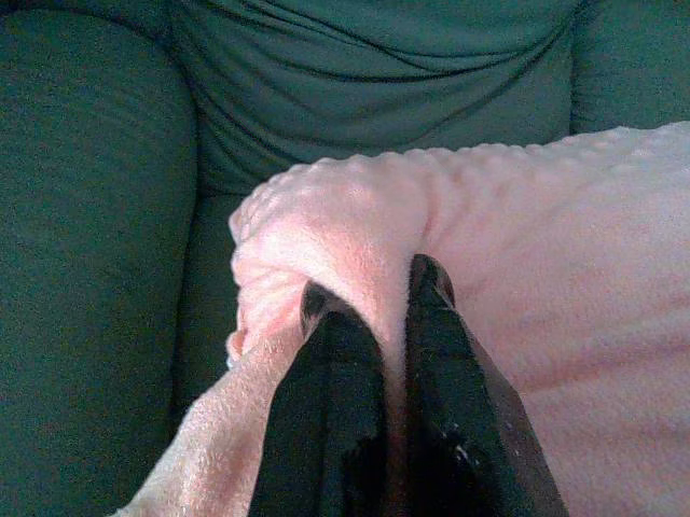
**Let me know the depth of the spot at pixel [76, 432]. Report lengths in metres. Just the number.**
0.221

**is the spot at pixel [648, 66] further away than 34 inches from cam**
no

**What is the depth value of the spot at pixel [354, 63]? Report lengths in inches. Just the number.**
17.7

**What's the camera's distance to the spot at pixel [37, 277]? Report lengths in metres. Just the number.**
0.241

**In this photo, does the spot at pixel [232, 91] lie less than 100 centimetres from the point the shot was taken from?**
yes

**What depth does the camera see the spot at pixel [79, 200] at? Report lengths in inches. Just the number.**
11.5

